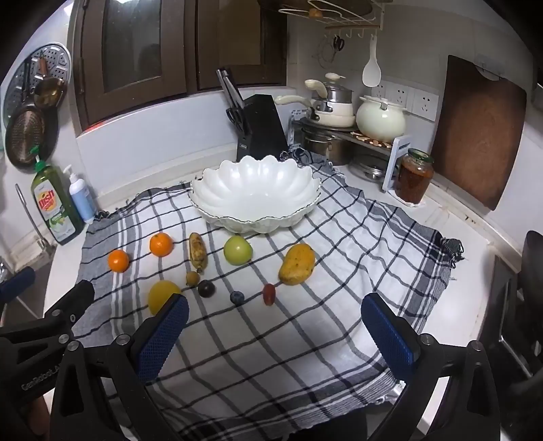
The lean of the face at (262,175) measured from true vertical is 46°.
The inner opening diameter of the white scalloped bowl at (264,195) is 271 millimeters.
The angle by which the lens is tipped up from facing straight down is 52°.
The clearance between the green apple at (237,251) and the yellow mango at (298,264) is 52 millimeters.
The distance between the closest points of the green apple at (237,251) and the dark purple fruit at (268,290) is 54 millimeters.
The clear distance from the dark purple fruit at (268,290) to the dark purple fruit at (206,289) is 74 millimeters.
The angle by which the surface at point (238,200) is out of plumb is 87°.
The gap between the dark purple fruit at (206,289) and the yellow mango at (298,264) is 99 millimeters.
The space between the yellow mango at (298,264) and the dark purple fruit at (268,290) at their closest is 15 millimeters.
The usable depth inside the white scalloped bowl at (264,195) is 64 millimeters.
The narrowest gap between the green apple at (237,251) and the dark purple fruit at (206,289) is 49 millimeters.
